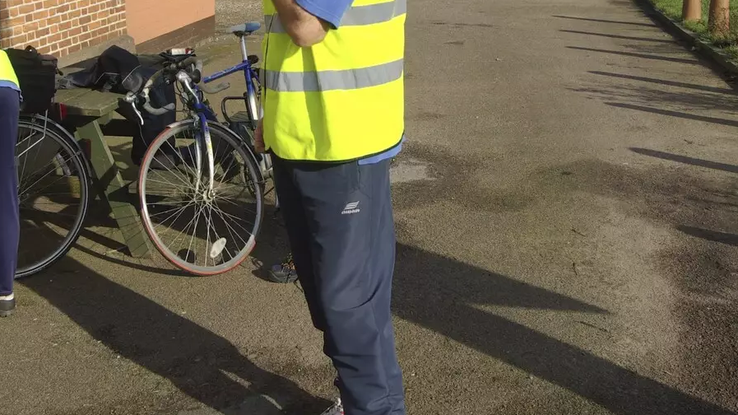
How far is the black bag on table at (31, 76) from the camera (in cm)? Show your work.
Edges: (26, 46), (44, 114)
True size: about 36.8 cm
Size in pixels = sqrt((44 - 26)^2 + (114 - 46)^2) = 70 px
Focal length: about 1030 px
Distance = focal length * true size / size in pixels = 1030 * 36.8 / 70 = 541.5 cm
